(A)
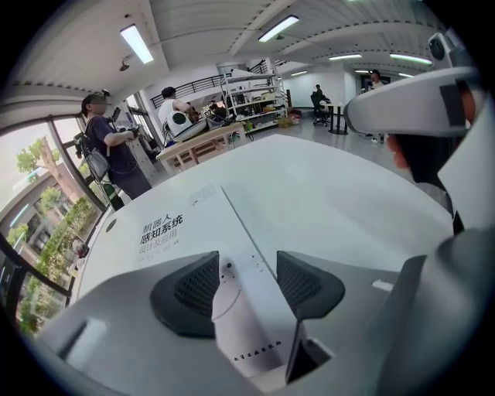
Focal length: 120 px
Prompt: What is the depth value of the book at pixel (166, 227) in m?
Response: About 0.17 m.

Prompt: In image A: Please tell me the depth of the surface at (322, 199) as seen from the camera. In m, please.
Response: About 0.16 m.

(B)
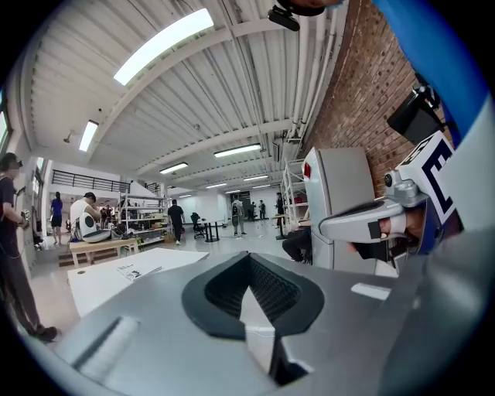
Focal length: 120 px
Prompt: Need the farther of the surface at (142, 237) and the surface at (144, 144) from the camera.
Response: The surface at (142, 237).

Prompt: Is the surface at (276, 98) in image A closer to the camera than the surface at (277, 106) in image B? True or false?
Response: False.

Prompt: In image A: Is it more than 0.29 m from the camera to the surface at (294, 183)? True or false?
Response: False.

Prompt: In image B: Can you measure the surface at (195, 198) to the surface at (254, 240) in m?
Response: About 3.16 m.

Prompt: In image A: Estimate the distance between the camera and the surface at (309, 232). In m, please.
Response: About 0.13 m.

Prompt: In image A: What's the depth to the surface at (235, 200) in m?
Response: About 0.20 m.

